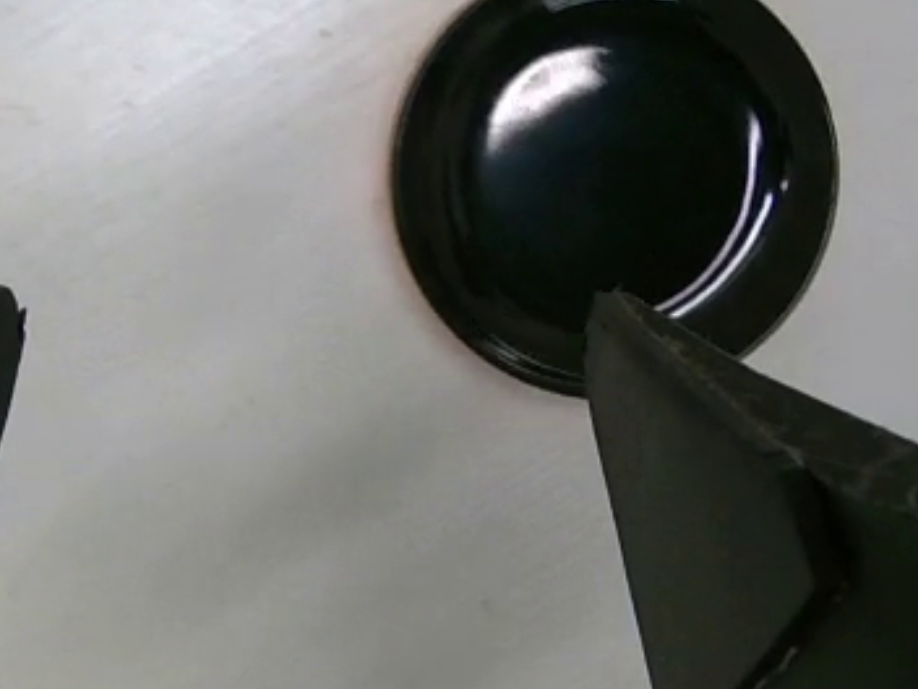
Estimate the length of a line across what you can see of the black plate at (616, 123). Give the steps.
Physical span: about 14.9 cm
Edges: (397, 216), (828, 113)
Apparent span = sqrt((828 - 397)^2 + (216 - 113)^2) = 443 px
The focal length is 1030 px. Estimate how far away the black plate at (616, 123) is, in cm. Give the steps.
Depth = focal length * physical span / apparent span = 1030 * 14.9 / 443 = 34.6 cm
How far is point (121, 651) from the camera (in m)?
0.367
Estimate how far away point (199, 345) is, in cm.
36.6
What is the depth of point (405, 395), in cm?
36.8
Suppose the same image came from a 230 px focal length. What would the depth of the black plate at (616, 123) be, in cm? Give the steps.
Depth = focal length * physical span / apparent span = 230 * 14.9 / 443 = 7.7 cm
